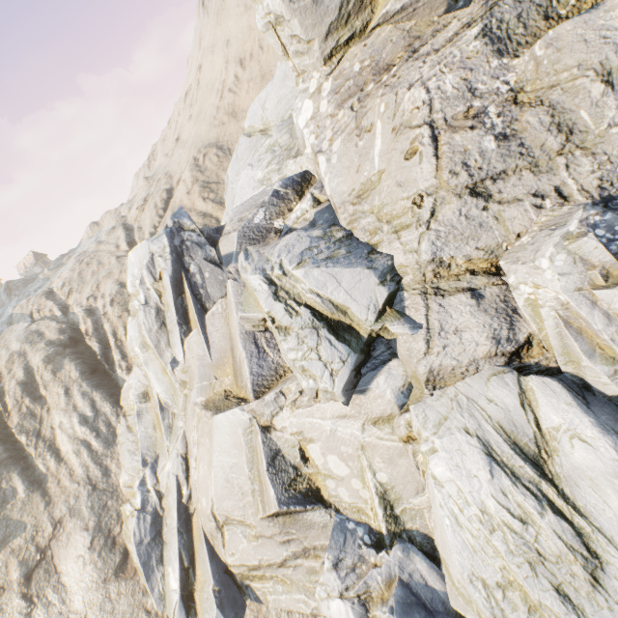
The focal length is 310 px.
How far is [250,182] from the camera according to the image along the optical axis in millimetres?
18141

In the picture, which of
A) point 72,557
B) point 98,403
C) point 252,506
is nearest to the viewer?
point 252,506

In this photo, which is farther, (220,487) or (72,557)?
(72,557)

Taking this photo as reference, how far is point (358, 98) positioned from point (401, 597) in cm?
1535

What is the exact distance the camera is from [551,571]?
6.50m

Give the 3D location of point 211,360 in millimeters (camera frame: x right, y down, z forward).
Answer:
(-4208, 2240, 13398)

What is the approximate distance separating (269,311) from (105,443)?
15.5 meters

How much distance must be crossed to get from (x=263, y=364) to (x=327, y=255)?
4937mm

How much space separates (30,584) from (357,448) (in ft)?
60.2

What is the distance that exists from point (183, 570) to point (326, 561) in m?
7.18

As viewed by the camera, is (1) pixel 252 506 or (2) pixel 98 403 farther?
(2) pixel 98 403

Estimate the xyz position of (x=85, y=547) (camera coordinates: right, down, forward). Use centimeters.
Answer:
(-1109, 1186, 1534)

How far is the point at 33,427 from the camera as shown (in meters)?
20.4

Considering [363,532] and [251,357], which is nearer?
[363,532]

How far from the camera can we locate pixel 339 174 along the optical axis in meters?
10.9

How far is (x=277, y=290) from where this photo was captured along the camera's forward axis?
34.0ft

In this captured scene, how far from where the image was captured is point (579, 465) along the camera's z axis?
6.68m

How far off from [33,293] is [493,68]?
52.0 meters

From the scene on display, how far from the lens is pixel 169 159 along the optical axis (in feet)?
137

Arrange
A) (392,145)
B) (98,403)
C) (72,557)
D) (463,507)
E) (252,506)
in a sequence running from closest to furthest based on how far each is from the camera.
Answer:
(463,507)
(392,145)
(252,506)
(72,557)
(98,403)

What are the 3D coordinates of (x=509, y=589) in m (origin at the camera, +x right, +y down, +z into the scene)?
(4.48, 6.27, 6.90)

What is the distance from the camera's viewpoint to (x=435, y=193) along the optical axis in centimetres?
870

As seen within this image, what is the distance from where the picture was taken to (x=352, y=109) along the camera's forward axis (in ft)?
35.1
